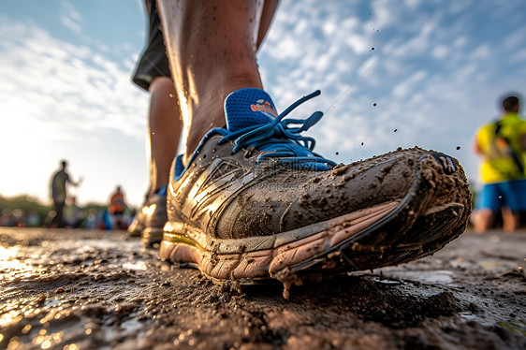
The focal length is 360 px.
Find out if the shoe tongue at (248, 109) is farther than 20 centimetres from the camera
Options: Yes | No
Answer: Yes
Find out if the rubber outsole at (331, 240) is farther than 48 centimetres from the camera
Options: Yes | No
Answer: No
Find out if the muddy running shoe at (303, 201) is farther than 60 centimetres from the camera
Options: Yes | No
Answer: No
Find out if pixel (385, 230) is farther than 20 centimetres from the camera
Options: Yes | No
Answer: Yes
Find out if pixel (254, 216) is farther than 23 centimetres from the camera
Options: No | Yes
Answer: Yes
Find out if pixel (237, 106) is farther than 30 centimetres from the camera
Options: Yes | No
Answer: Yes
